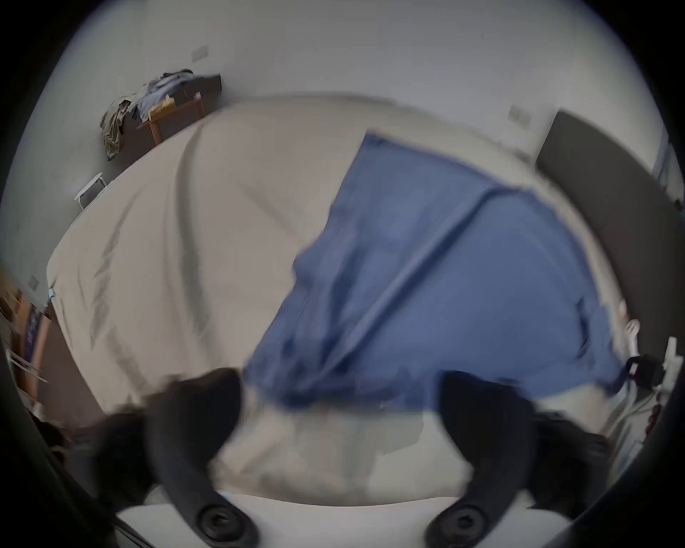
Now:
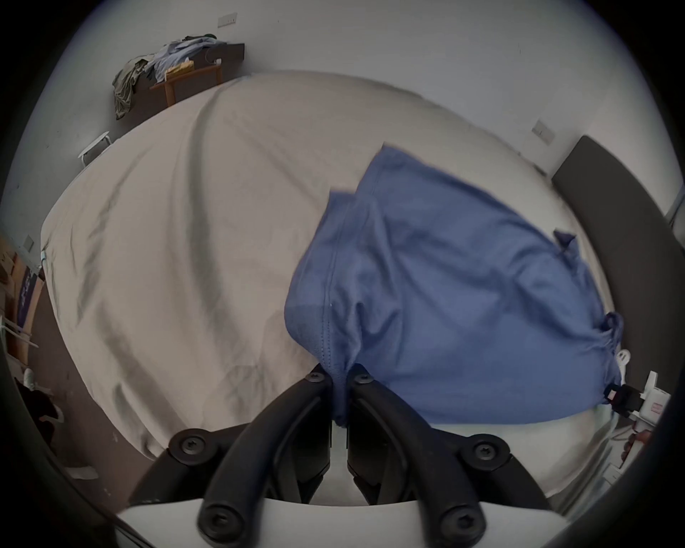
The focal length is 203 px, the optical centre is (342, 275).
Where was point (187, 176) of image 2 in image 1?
[177, 214]
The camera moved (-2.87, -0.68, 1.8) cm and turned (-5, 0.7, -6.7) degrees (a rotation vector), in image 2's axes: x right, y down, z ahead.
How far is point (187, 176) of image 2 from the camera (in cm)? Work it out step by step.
Same point in image 1: (177, 214)
Lens distortion: too large to triangulate
Depth ≈ 18.6 cm
